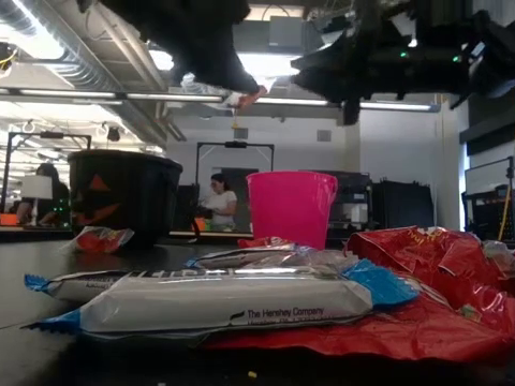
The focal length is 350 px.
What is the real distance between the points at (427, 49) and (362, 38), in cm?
10.7
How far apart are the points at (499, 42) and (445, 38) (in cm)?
6.1
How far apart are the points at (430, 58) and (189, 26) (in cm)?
27.8
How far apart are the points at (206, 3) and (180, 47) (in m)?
0.059
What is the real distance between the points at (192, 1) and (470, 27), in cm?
32.3
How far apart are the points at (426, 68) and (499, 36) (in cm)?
7.7
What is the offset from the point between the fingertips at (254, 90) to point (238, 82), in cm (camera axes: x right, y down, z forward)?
-1.9, -0.4, -2.3
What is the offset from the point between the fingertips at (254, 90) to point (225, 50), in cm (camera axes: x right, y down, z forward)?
-3.3, -3.5, -4.1
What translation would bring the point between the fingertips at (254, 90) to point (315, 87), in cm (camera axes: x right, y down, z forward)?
8.0, -0.6, 0.6
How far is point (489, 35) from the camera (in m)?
0.391
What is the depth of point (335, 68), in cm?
41.0
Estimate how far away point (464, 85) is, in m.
0.411
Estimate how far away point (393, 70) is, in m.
0.415
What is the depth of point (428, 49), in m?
0.412
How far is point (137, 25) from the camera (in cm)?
38.0
